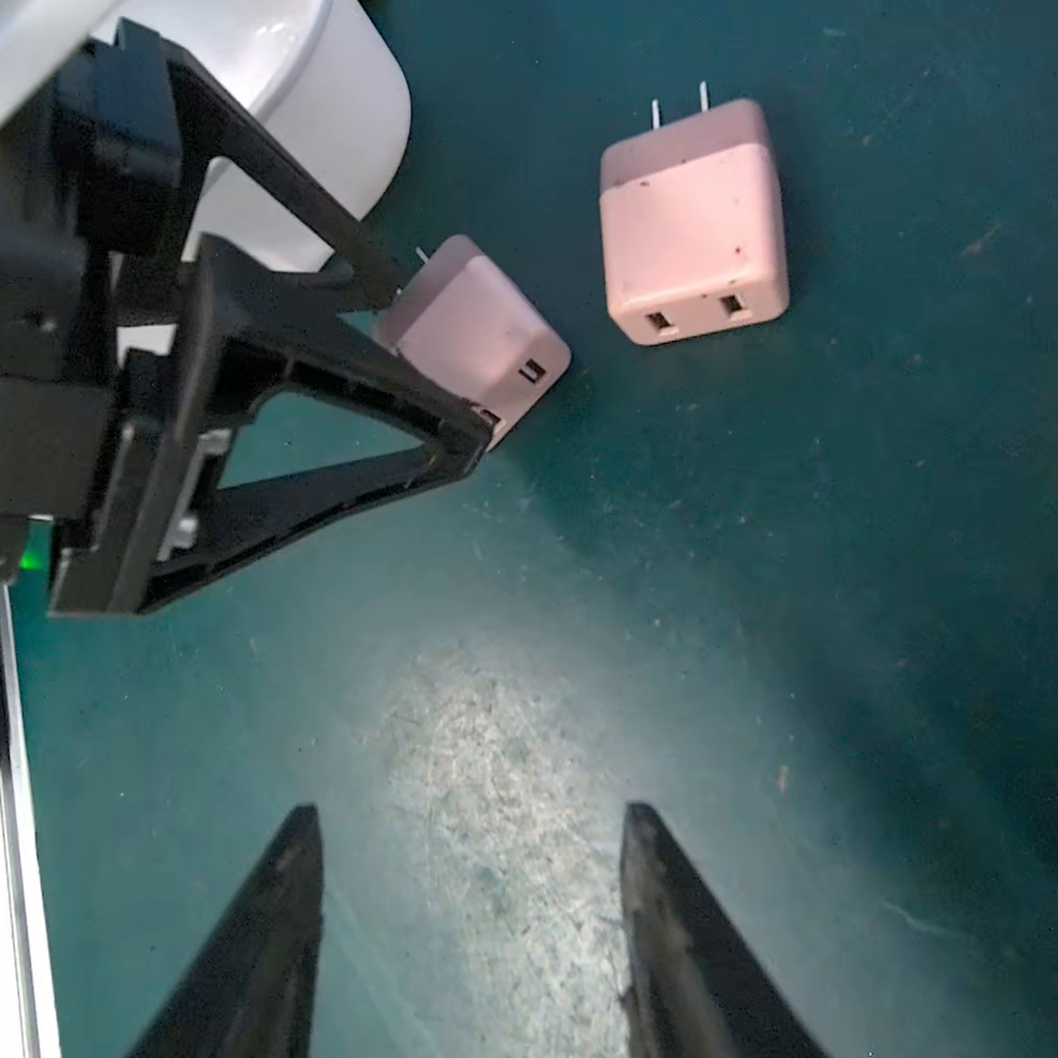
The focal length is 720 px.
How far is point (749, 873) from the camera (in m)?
0.151
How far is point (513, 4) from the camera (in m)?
0.262
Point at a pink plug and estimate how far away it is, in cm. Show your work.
Position in the image: (693, 195)
Edge pixels: (601, 222), (779, 204)
Apparent span = √((779 - 601)² + (222 - 204)²) = 179 px
Physical span ≈ 4.2 cm
Distance from the camera = focal length · physical span / apparent span = 720 · 4.2 / 179 = 16.9 cm
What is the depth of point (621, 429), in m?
0.194
